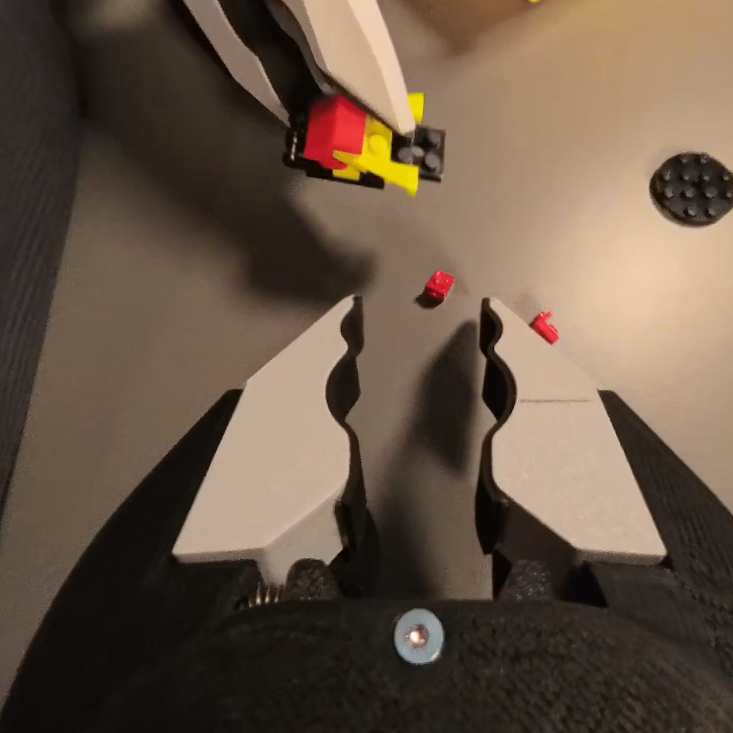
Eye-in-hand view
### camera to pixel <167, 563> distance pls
0.068 m

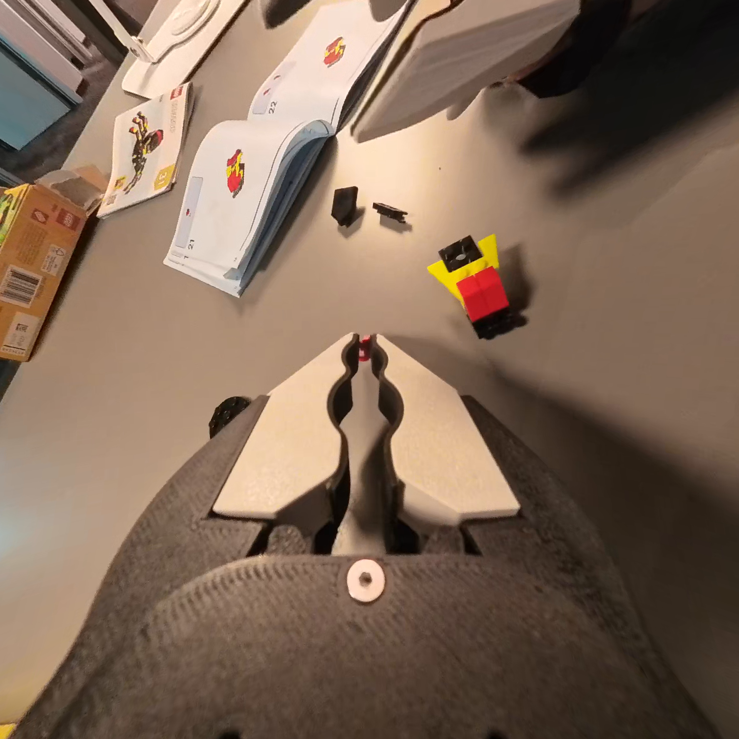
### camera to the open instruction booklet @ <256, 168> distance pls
0.204 m

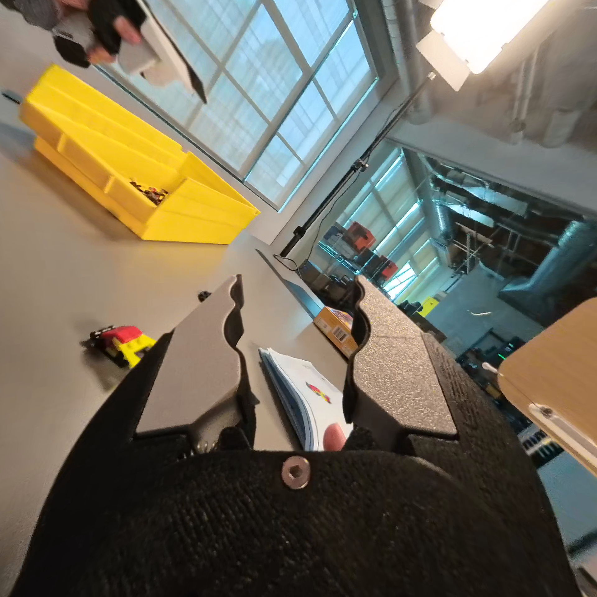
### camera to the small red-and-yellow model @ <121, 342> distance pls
0.166 m

